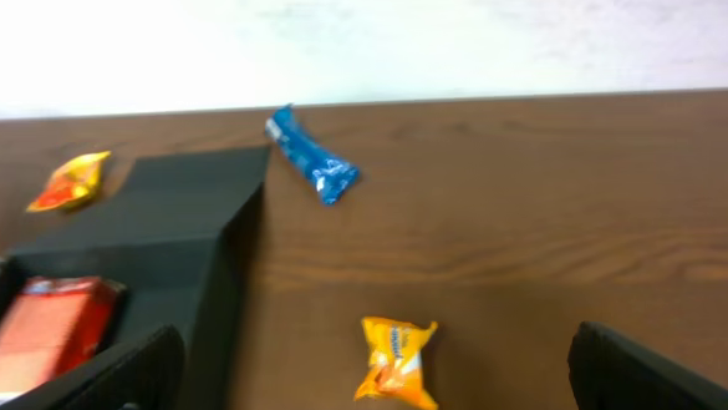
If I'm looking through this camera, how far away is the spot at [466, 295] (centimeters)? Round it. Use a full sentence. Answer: The photo places the spot at [466, 295] at a depth of 39cm.
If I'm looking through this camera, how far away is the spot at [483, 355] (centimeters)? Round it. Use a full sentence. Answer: The photo places the spot at [483, 355] at a depth of 34cm.
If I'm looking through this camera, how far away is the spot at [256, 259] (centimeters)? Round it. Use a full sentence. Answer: The photo places the spot at [256, 259] at a depth of 44cm.
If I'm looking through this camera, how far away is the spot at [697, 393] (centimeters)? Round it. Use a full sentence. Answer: The photo places the spot at [697, 393] at a depth of 6cm.
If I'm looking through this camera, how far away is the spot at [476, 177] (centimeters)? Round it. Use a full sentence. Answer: The photo places the spot at [476, 177] at a depth of 50cm.
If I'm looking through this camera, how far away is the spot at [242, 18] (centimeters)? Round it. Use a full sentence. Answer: The photo places the spot at [242, 18] at a depth of 57cm.
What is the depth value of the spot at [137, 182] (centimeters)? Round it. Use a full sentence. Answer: The depth of the spot at [137, 182] is 55cm.
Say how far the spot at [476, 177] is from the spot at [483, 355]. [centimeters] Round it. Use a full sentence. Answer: Measured in 3D, the distance from the spot at [476, 177] to the spot at [483, 355] is 23cm.
